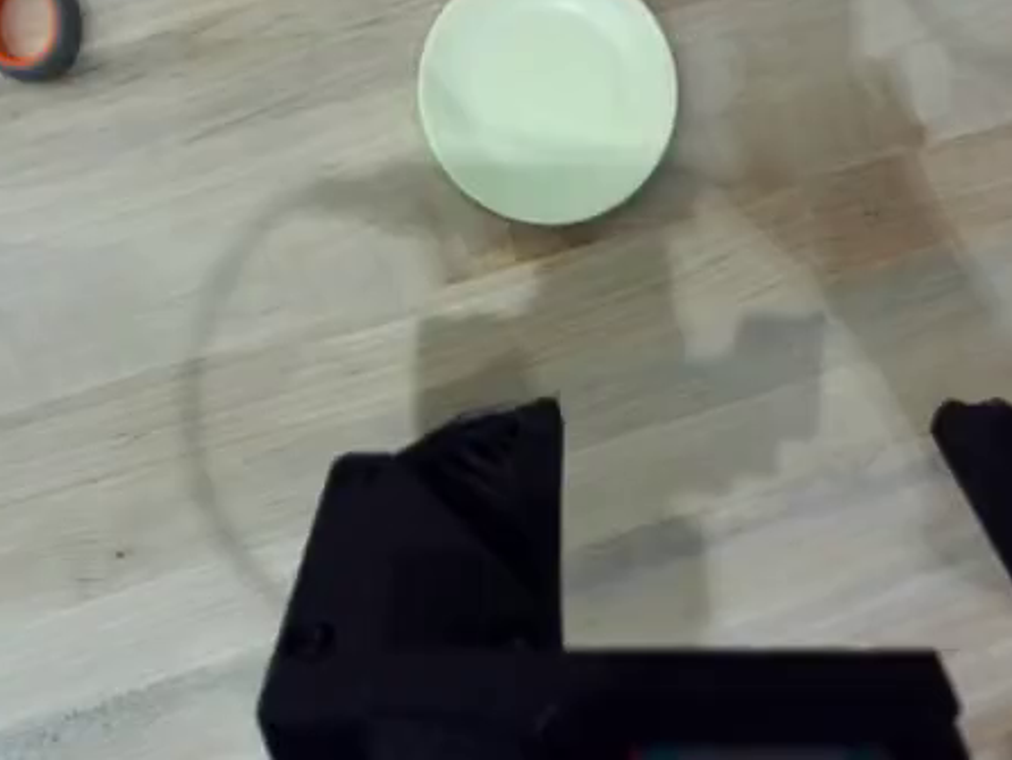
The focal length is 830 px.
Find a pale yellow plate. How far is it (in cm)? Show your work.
Position in the image: (547, 69)
Edges: (418, 90), (677, 90)
Size in the image = 677 − 418 = 259 px
Real size ≈ 11.5 cm
Distance = focal length × real size / size in the image = 830 × 11.5 / 259 = 36.9 cm
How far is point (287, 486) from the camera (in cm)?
38.3
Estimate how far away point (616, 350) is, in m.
0.390
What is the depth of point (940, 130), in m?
0.393
